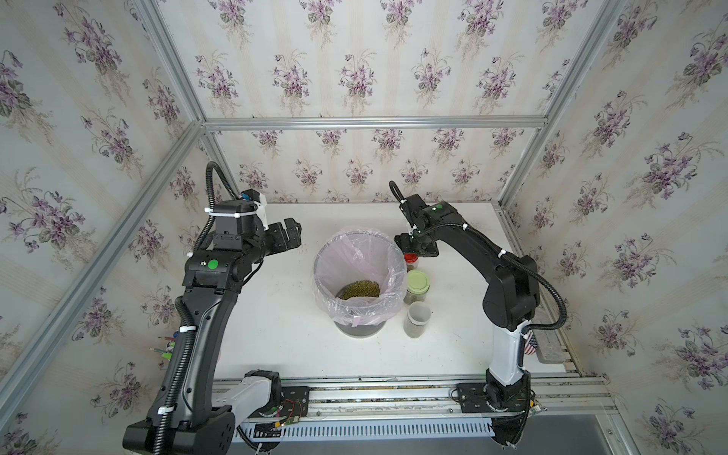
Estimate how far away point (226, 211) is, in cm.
46.3
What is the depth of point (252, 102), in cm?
93.3
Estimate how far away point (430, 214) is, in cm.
65.4
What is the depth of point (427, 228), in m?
0.67
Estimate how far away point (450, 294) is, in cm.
95.8
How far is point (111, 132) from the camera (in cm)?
63.6
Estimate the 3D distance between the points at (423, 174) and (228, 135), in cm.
77.5
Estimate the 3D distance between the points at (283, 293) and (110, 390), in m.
0.47
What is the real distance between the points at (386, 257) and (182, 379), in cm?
49.7
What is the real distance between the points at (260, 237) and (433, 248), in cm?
49.4
